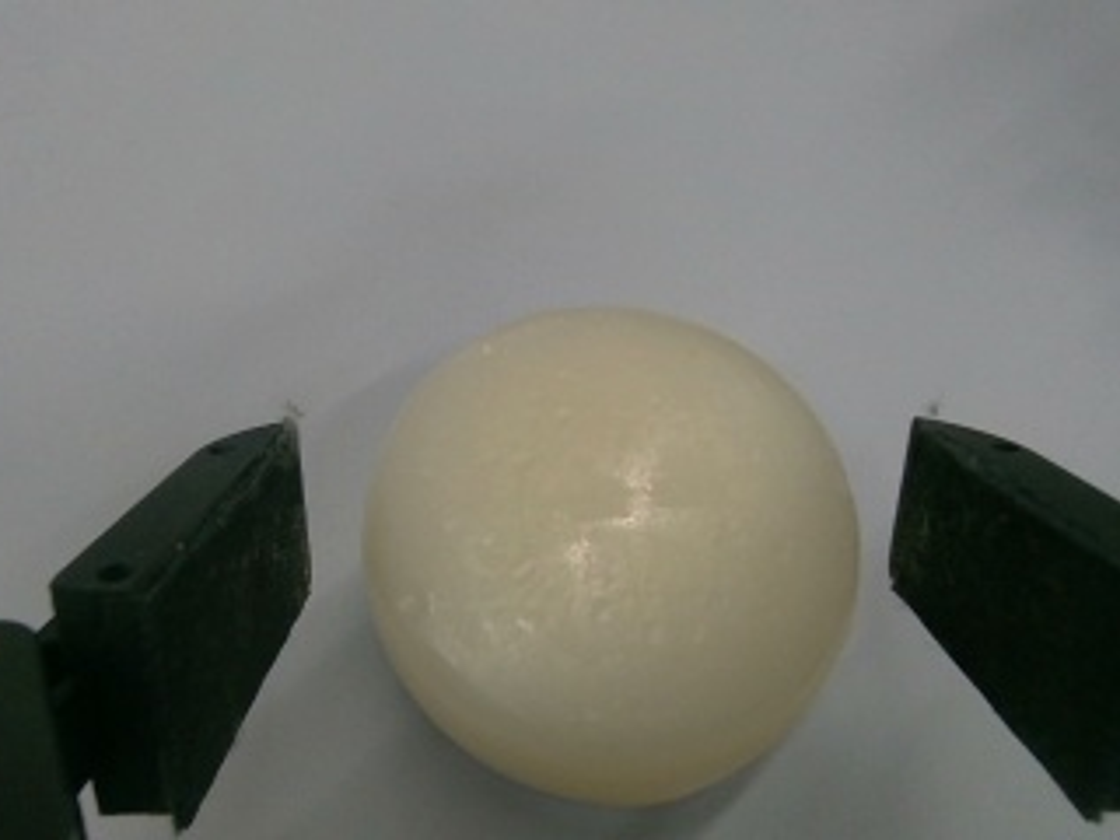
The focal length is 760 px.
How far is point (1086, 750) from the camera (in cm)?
6.8
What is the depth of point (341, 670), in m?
0.118
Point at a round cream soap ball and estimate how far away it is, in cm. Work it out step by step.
Position in the image: (610, 533)
Edge pixels: (374, 481), (845, 628)
Span in pixels = sqrt((845 - 374)**2 + (628 - 481)**2) = 493 px
Real span ~ 6.3 cm
Depth = focal length * real span / span in pixels = 760 * 6.3 / 493 = 9.7 cm
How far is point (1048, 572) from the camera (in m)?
0.072
